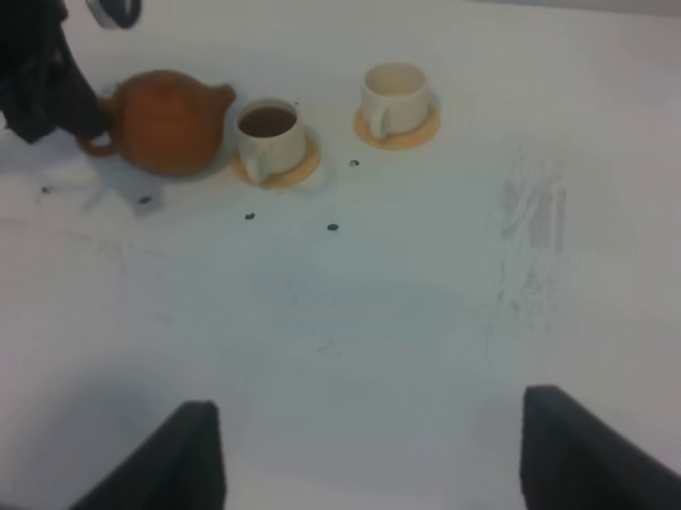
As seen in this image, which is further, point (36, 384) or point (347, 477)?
point (36, 384)

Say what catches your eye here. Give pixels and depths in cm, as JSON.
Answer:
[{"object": "teapot", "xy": [164, 119], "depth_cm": 47.5}]

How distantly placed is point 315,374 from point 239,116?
0.225 meters

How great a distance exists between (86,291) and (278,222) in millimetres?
146

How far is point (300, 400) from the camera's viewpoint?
390 millimetres

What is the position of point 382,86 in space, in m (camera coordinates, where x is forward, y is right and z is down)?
(0.544, 0.038, -0.146)

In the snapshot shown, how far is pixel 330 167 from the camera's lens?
1.741 ft

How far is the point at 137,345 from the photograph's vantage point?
0.426m

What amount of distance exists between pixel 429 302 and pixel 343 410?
97 millimetres

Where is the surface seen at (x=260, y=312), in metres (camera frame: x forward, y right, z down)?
(0.436, -0.053, 0.037)

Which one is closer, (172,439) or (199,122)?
(172,439)

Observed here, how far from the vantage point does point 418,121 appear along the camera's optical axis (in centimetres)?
53.9

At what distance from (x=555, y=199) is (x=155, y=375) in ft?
1.027

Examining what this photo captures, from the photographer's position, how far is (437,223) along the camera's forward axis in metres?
0.477

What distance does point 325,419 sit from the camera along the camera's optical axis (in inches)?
14.96

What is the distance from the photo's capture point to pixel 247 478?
0.361 metres

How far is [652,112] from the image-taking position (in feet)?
1.781

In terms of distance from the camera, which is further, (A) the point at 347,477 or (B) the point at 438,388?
(B) the point at 438,388
